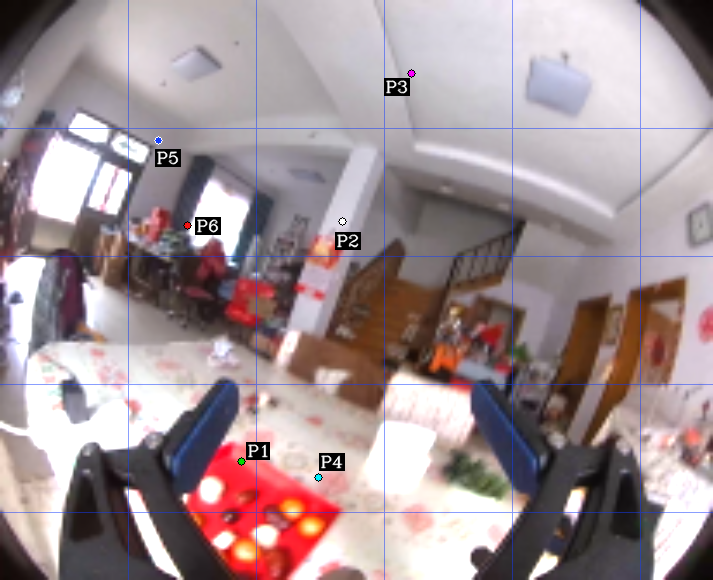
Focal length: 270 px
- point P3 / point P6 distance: 4.97 meters
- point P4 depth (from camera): 0.46 meters
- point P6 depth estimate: 4.69 meters
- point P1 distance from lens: 0.41 meters
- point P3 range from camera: 1.58 meters
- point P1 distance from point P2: 2.76 meters
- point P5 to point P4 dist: 5.76 meters
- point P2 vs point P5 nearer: Point P2
